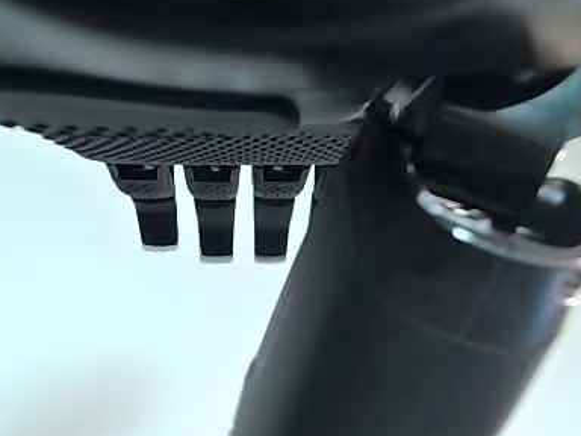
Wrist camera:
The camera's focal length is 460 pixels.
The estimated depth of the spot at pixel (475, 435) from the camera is 70 mm.
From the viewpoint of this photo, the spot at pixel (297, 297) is 86 mm away.
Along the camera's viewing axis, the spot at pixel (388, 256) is 68 mm out.
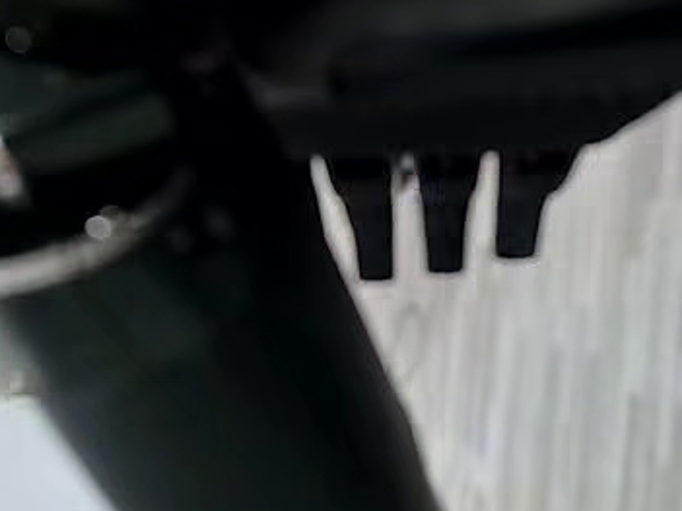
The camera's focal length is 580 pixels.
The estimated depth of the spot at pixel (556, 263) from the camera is 1332 mm.
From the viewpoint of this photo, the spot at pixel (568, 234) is 1292 mm away.
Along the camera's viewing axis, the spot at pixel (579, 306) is 1239 mm out.
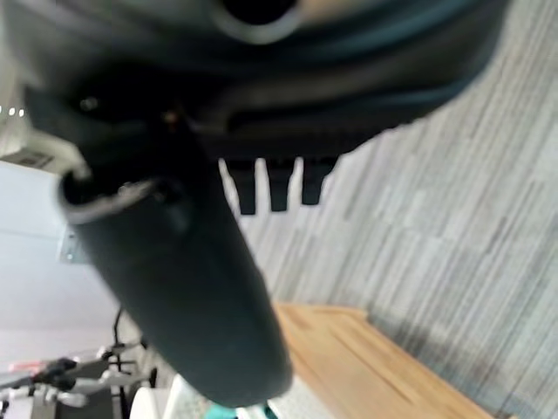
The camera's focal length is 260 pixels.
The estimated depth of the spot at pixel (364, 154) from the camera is 1017 mm.
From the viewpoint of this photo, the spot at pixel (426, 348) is 752 mm away.
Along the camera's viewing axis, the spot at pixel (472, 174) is 723 mm out.
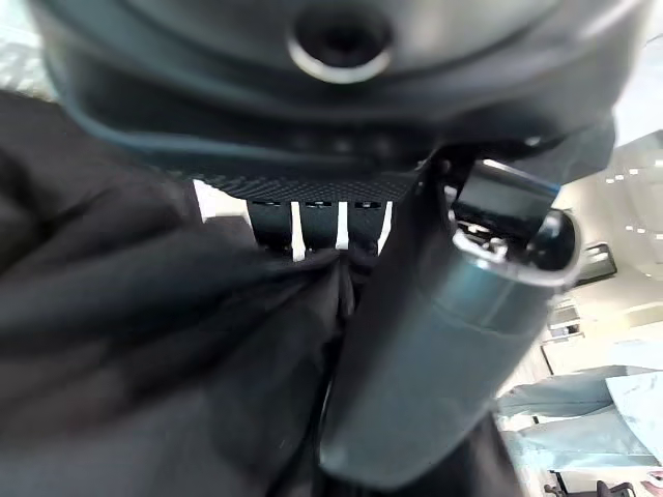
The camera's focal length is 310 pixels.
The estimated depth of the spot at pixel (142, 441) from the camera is 96 mm.
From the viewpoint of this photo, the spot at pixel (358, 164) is 64 mm away.
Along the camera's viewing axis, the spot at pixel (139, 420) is 99 mm out.
